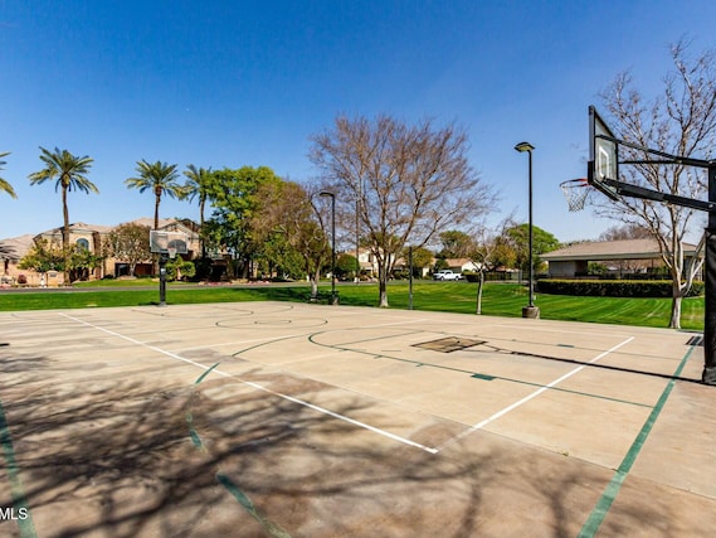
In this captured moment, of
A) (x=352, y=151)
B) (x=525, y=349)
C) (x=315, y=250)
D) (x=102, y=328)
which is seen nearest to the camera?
(x=525, y=349)

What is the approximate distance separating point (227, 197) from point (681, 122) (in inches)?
1949

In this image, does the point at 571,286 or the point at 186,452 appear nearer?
the point at 186,452

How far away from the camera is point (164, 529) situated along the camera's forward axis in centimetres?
312

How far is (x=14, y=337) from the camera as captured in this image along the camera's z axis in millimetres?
13040

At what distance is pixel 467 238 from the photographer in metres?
26.1

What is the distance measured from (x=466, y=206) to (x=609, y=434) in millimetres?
20112

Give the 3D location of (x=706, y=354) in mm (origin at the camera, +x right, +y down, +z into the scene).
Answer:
(6520, 1604, 7851)

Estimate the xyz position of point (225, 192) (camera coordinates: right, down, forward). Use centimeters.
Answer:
(-1861, -1078, 5580)

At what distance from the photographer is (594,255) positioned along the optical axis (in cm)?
4042

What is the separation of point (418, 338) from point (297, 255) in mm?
45028

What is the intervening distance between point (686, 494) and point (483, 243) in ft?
68.3

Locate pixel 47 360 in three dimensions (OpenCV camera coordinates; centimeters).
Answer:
(-753, 222, 943)

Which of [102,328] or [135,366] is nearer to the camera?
[135,366]

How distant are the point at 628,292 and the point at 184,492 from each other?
121 feet

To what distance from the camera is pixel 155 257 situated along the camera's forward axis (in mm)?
54944

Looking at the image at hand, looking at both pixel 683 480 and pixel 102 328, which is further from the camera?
pixel 102 328

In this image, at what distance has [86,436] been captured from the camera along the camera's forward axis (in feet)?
16.2

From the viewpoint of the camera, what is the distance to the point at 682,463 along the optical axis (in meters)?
4.54

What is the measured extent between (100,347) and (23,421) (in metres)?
6.51

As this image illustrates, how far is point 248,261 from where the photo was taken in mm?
60393

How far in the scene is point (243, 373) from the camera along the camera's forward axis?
8318 mm

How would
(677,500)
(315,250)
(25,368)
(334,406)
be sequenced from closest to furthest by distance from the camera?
(677,500) < (334,406) < (25,368) < (315,250)
